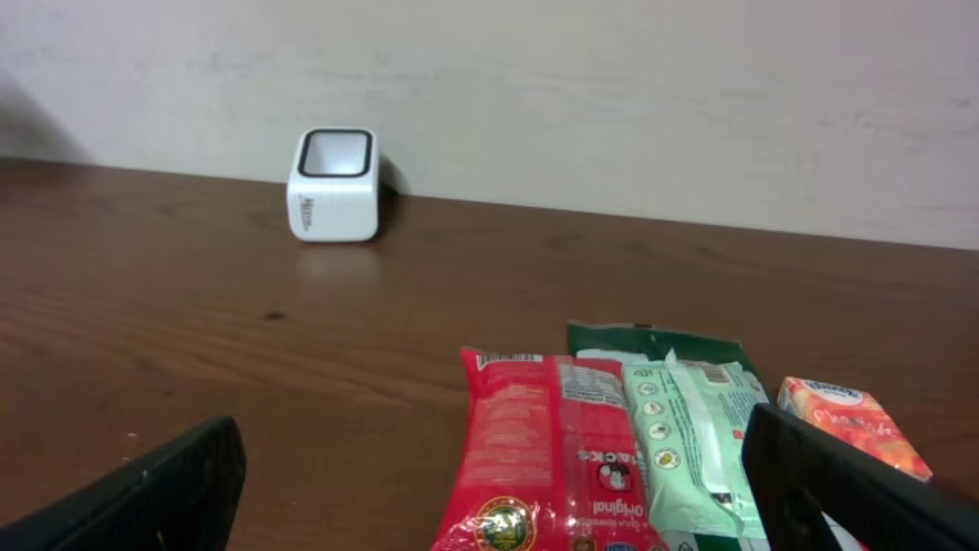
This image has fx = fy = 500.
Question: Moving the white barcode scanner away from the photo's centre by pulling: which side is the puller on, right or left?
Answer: Left.

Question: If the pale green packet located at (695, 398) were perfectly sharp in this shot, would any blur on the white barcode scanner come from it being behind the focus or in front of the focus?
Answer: Behind the focus.

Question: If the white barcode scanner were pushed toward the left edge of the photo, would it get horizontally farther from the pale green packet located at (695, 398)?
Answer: Yes.

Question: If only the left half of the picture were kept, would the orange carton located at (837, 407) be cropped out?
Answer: Yes.

